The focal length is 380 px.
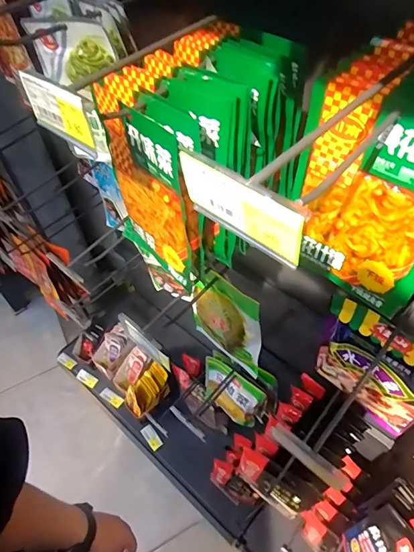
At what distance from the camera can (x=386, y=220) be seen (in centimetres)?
34.1

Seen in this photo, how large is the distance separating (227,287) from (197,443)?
2.727ft

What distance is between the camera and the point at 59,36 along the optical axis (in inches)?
16.85

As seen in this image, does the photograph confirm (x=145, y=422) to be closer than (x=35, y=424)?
Yes

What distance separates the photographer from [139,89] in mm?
343

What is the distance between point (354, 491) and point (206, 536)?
22.27 inches

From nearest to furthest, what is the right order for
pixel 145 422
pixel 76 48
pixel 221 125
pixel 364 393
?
pixel 221 125
pixel 76 48
pixel 364 393
pixel 145 422

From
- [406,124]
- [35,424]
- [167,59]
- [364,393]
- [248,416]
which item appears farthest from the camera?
[35,424]

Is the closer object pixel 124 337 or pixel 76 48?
pixel 76 48

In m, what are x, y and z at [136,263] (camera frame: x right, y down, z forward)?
(-0.349, -0.062, 1.909)

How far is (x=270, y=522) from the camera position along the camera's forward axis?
1098 mm

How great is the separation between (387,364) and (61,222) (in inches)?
37.92

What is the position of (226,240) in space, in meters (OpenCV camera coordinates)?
(0.022, -0.040, 0.436)

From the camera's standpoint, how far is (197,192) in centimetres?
23.7

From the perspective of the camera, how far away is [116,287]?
1959mm

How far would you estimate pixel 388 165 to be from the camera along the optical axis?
0.317 meters

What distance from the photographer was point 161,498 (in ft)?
4.180

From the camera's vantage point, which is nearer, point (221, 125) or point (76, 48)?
point (221, 125)

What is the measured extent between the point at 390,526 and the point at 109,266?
1551 mm

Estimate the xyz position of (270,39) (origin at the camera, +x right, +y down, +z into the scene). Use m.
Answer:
(0.063, -0.234, 0.378)

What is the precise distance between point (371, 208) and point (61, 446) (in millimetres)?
1543

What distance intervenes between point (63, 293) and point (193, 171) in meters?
1.065

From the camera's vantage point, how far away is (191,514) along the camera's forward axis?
4.141 feet
